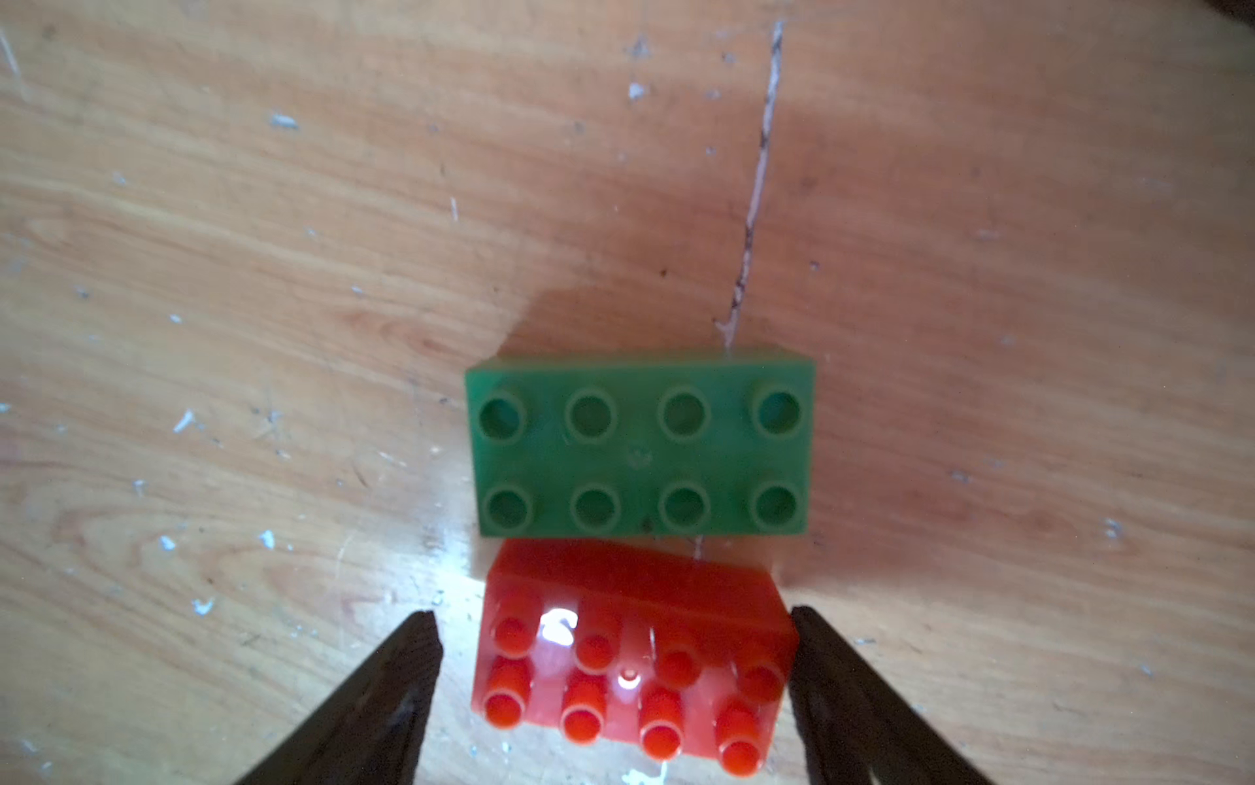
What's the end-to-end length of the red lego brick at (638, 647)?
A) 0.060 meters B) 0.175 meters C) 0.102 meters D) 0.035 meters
A
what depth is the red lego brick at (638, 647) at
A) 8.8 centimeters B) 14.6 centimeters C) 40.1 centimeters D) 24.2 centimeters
A
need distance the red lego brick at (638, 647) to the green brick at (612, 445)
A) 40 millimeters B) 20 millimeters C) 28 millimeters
A
